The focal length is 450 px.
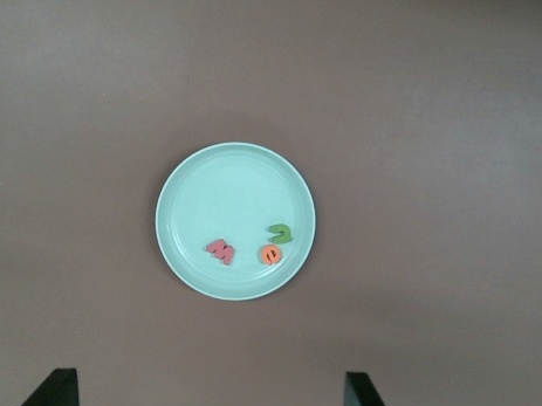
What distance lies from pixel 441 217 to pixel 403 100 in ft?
0.527

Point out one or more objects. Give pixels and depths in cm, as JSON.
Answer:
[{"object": "green plate", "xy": [219, 186], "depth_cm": 57.1}]

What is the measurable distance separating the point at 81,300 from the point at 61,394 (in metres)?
0.496

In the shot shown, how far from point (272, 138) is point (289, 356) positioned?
29.4 cm

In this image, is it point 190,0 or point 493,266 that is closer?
point 190,0

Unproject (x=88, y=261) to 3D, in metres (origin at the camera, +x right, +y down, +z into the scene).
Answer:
(-0.239, 0.077, 0.577)

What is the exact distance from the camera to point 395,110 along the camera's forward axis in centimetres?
58.4

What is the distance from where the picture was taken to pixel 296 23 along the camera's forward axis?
561 millimetres

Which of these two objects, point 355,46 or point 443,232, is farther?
point 443,232

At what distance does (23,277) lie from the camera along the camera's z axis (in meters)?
0.573

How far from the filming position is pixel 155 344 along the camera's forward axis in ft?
1.960

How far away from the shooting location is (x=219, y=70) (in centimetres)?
56.1

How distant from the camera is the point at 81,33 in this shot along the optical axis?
542 millimetres

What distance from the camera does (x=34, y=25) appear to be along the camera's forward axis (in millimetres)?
536

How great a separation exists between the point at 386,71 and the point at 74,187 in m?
0.420

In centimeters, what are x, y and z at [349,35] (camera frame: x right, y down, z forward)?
(9.5, -20.6, 56.8)

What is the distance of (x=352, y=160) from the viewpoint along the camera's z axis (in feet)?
1.928
